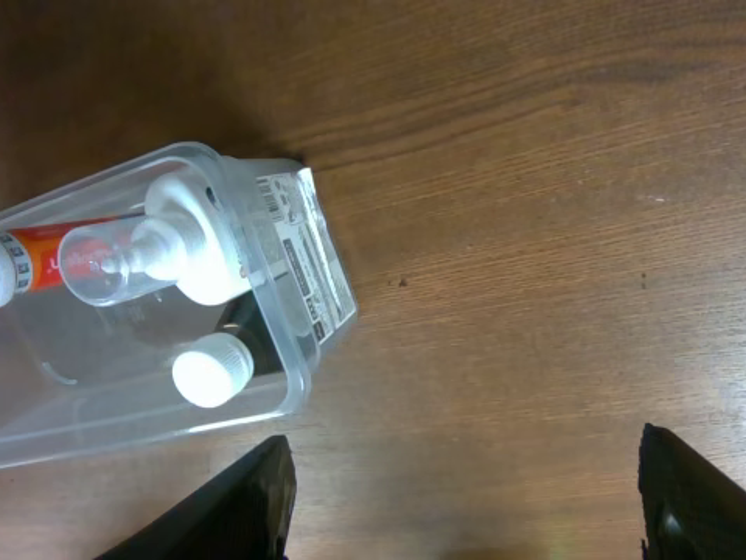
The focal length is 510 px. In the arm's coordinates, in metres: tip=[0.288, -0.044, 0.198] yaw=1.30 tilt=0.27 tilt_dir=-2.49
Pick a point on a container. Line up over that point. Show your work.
Container: pixel (66, 391)
Spot straight below the gripper: (525, 245)
Offset right in the image ≈ -0.369 m
Offset up in the image ≈ -0.140 m
Image right, in the arm's axes = (cos(yaw), sin(yaw)) = (cos(1.30), sin(1.30)) = (0.267, 0.964)
Image up, in the arm's axes = (-sin(yaw), cos(yaw)) = (-0.964, 0.267)
Move = offset right × image right + offset up × image up = -0.369 × (0.267, 0.964) + (-0.140) × (-0.964, 0.267) = (0.036, -0.393) m
New position = tip + move = (0.288, -0.044) + (0.036, -0.393) = (0.324, -0.437) m
Length of the move = √(0.036² + (-0.393)²) = 0.395 m
Lined up to begin with (within 0.02 m)? 0.395 ≥ 0.02, so no
